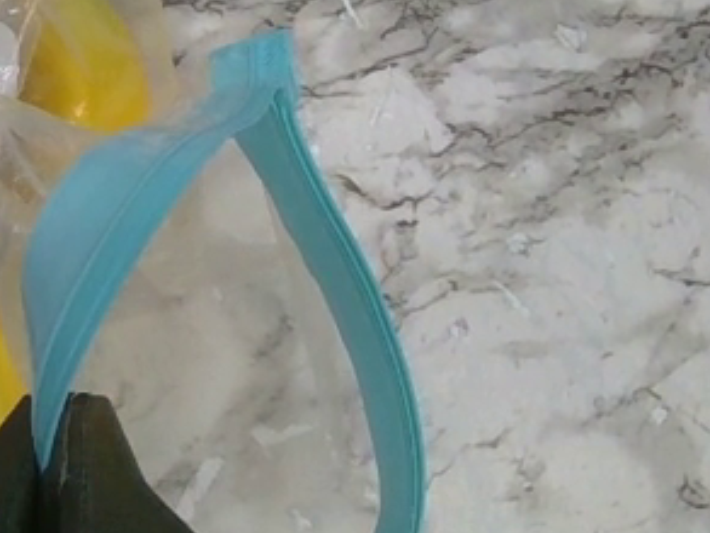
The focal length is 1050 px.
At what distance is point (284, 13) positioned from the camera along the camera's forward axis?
1.020 feet

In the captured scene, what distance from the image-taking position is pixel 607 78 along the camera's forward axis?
14.12 inches

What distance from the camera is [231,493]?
29.7cm

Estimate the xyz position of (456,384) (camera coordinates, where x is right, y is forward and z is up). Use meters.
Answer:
(0.029, 0.330, -0.035)

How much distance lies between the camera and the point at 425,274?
32.7 centimetres

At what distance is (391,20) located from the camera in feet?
1.070

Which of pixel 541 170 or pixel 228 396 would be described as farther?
pixel 541 170

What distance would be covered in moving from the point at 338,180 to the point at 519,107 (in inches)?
2.58

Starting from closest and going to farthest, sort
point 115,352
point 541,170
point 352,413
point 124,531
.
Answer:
point 124,531
point 115,352
point 352,413
point 541,170

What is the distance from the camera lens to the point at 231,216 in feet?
0.986

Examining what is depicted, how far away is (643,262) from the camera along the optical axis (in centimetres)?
36.2

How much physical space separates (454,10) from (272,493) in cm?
15.5

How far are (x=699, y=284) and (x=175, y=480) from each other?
18.4 centimetres

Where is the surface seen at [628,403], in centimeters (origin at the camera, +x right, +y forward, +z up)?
(8.3, 35.7, -4.3)

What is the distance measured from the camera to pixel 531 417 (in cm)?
34.1

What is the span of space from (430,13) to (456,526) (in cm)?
15.5

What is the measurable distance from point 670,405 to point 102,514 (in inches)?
11.65

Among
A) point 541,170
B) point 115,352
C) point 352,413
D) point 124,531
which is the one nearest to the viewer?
point 124,531

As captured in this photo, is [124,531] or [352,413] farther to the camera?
[352,413]

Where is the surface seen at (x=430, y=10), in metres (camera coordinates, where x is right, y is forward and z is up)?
(0.021, 0.332, 0.077)

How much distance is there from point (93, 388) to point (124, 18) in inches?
4.05

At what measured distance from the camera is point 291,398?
306mm
